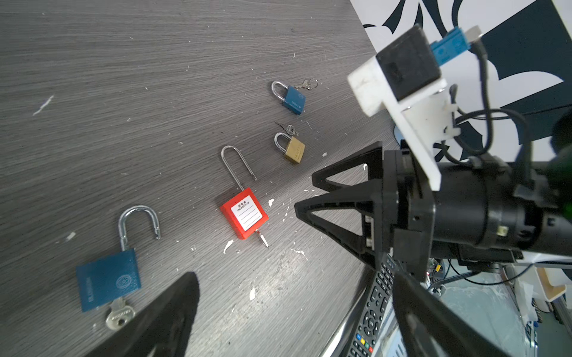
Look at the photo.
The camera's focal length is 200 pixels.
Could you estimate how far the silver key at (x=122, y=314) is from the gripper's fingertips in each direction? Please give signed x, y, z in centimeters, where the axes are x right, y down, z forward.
(-14.7, 6.5, 7.9)

